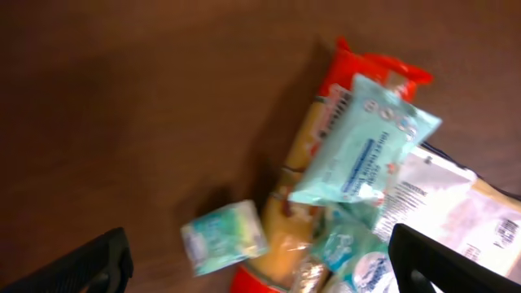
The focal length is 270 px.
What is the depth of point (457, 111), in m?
0.282
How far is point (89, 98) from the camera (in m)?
0.315
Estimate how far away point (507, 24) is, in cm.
28.2
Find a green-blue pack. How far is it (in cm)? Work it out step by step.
Location: (383, 126)
Edges: (342, 201), (399, 96)
Apparent span = √((399 − 342)² + (201 − 96)²) = 119 px
Actual span ≈ 10.5 cm
Distance = focal length × actual span / apparent span = 270 × 10.5 / 119 = 23.8 cm
